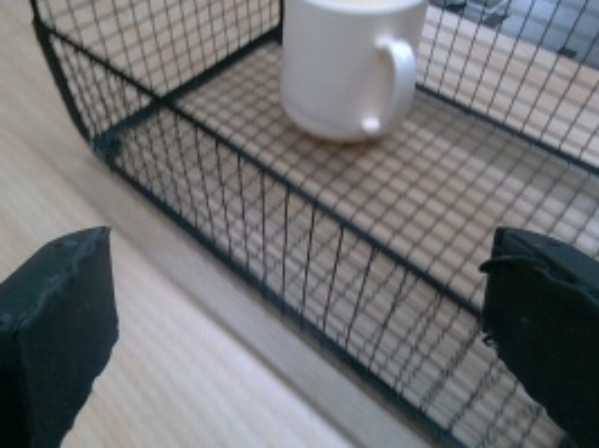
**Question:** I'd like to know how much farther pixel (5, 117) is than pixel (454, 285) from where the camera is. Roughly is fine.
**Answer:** about 8 cm

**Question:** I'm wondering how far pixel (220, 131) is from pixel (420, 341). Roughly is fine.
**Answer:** about 19 cm

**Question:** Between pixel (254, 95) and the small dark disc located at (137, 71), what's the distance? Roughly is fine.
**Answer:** I can't spot any small dark disc.

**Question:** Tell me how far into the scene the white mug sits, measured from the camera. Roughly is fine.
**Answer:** about 26 cm

